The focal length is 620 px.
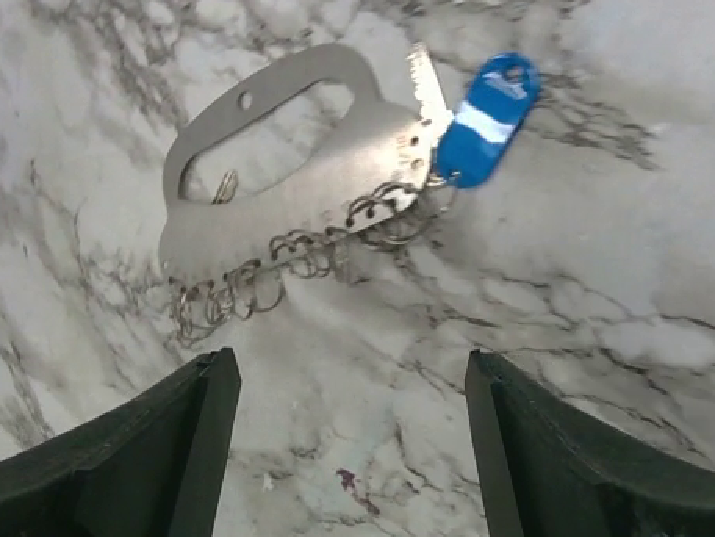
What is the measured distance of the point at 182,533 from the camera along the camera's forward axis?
0.355ft

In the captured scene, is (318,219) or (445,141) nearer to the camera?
(445,141)

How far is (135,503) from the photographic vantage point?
0.09 meters

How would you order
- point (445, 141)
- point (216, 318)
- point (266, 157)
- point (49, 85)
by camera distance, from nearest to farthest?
point (445, 141) < point (266, 157) < point (216, 318) < point (49, 85)

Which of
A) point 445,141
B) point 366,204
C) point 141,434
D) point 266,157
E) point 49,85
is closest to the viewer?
point 141,434

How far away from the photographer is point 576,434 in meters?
0.09

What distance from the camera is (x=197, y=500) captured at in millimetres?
118

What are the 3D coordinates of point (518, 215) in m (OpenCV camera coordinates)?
(0.056, -0.018, 0.211)

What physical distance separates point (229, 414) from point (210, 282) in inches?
6.19

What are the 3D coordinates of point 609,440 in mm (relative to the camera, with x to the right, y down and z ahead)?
(36, 25, 86)

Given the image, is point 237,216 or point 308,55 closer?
point 308,55

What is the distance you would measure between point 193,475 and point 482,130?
0.15 metres

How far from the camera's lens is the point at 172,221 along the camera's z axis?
12.07 inches

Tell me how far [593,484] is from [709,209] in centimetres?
14.3

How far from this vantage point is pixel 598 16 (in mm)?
193

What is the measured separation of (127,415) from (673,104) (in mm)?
173

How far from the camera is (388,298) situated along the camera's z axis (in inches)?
9.53

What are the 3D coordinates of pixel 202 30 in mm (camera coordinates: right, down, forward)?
(-71, -110, 287)

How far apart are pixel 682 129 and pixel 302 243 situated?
0.15 meters

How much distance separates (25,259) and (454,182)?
290 millimetres

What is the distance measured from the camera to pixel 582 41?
0.644ft

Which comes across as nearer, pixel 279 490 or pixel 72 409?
pixel 279 490

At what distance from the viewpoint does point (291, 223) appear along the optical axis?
266mm
